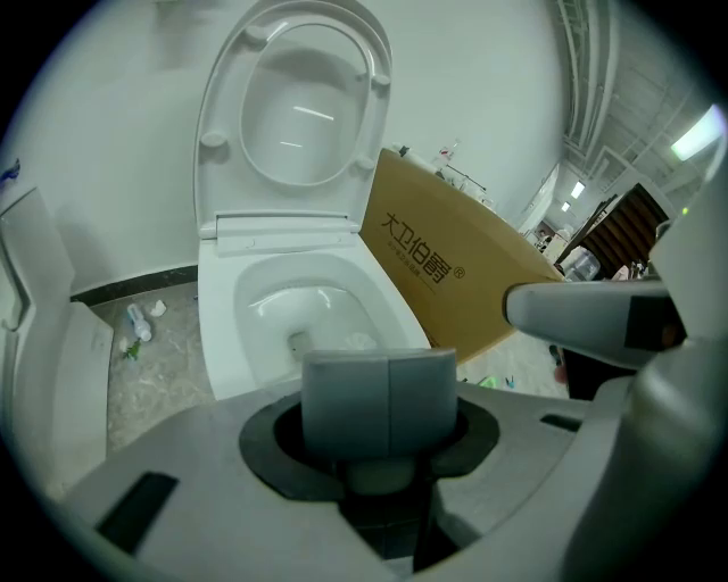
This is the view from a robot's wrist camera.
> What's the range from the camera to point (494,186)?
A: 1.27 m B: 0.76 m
A
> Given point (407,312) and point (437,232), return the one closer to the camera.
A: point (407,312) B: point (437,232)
A
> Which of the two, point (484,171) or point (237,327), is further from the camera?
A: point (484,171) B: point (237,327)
A
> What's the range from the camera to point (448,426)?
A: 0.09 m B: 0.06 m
B
